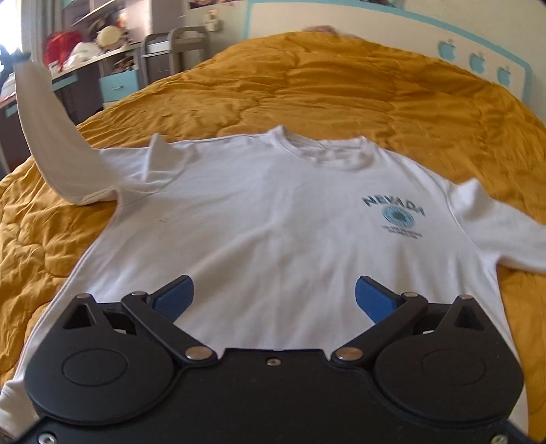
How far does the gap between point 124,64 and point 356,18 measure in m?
1.284

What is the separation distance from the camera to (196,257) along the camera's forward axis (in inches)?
9.81

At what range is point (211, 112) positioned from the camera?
547 mm

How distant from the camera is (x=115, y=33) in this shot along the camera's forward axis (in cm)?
89.9

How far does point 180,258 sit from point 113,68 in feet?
5.161

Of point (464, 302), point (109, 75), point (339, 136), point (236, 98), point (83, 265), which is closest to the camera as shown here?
point (464, 302)

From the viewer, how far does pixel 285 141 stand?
1.460 feet

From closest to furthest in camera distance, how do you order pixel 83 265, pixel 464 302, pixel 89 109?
pixel 464 302 → pixel 83 265 → pixel 89 109

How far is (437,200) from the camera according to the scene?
1.131 feet

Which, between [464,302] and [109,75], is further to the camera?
[109,75]

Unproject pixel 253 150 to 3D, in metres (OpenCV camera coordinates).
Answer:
(-0.037, -0.123, 0.425)

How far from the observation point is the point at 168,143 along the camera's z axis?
1.372 ft

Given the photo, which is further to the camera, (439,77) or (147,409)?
(439,77)

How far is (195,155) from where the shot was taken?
16.09 inches

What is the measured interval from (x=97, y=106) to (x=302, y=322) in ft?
7.134

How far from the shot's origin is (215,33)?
1.147 metres

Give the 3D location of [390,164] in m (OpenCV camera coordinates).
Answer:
(0.207, -0.101, 0.410)

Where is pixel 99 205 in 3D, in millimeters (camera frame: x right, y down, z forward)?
(-246, -22, 294)

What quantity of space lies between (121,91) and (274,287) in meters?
1.501

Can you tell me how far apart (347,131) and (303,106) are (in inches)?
7.16

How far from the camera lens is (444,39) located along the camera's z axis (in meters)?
0.739

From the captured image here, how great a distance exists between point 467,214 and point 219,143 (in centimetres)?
44.6

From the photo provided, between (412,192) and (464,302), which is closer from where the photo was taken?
(464,302)
